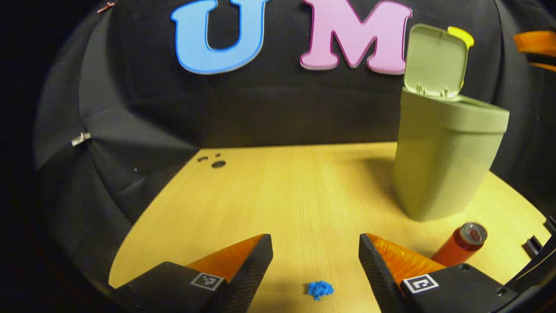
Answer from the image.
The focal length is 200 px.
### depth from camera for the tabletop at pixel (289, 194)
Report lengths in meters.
0.463 m

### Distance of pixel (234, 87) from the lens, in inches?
21.4 in

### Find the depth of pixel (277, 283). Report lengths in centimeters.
24.4 cm

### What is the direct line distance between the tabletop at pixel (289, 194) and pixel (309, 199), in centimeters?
5.5 cm

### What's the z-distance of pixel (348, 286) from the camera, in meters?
0.217 m

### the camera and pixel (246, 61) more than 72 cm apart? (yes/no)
No

